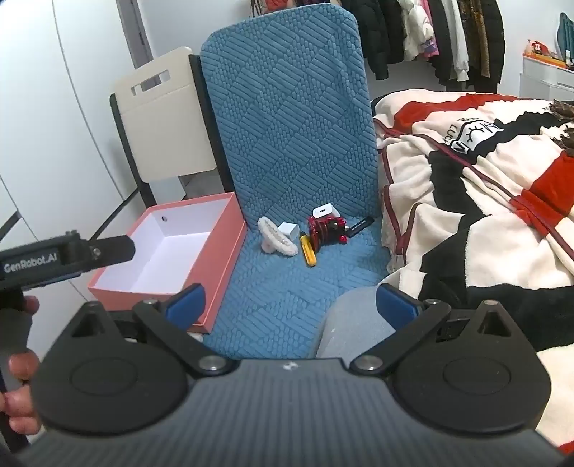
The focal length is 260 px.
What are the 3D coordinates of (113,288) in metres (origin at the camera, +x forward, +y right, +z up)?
(0.546, -0.463, -0.174)

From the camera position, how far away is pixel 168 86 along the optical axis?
1.857 feet

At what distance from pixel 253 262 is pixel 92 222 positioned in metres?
0.561

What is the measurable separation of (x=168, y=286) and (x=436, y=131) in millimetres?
738

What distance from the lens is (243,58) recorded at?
1.636 ft

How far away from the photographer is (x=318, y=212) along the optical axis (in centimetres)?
63.2

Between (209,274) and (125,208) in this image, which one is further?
(125,208)

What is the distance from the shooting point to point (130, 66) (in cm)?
77.7

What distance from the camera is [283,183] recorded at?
2.121ft

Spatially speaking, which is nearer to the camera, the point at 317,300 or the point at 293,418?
the point at 293,418

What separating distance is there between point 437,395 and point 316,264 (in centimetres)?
52.5

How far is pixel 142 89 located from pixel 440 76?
1668 mm

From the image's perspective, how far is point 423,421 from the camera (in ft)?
0.112

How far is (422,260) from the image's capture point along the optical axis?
0.313 m

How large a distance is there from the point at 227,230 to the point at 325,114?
1.149 feet

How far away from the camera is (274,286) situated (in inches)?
20.85

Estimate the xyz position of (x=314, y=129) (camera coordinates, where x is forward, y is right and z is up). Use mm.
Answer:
(569, 50, 207)

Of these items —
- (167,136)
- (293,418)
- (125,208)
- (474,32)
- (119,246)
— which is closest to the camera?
(293,418)

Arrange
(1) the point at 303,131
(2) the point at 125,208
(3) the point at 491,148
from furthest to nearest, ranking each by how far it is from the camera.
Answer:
(2) the point at 125,208, (1) the point at 303,131, (3) the point at 491,148

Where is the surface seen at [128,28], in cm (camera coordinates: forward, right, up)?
(137.0, -132.8, 156.5)

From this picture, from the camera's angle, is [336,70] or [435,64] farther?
[435,64]

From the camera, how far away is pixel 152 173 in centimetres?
71.7

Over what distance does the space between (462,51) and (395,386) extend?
1.849 meters
